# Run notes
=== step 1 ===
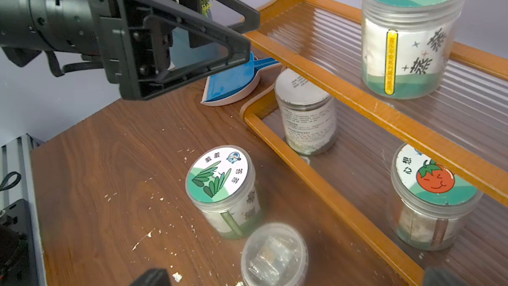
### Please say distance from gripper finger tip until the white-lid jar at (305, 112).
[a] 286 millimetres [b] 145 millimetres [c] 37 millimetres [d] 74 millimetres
[a]

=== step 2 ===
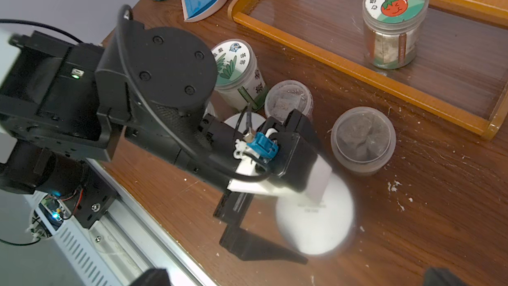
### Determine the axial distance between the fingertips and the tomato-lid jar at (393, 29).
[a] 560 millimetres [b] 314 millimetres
[b]

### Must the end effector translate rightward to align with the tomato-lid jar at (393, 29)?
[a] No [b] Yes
[b]

